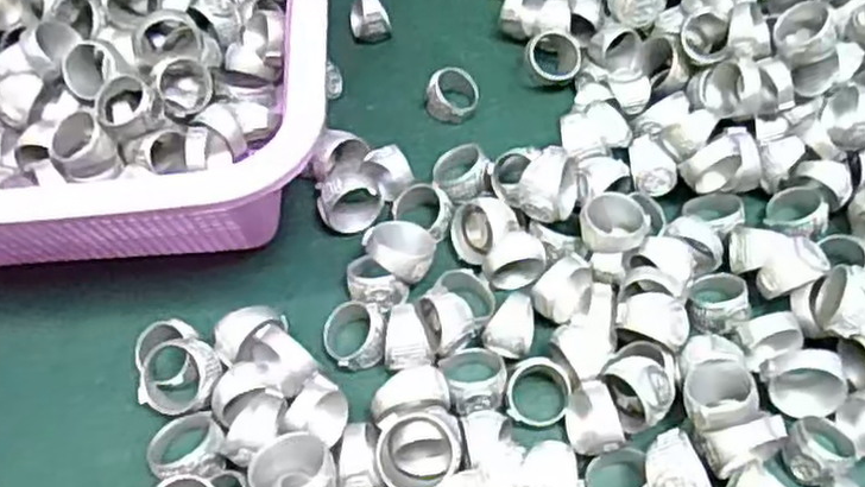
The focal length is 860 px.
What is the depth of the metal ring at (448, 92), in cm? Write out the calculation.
Edge pixels: (452, 66), (452, 124)
Real span ~ 2.7 cm
Span in pixels = 124 - 66 = 58 px
Distance from the camera = focal length * real span / span in pixels = 860 * 2.7 / 58 = 40.0 cm
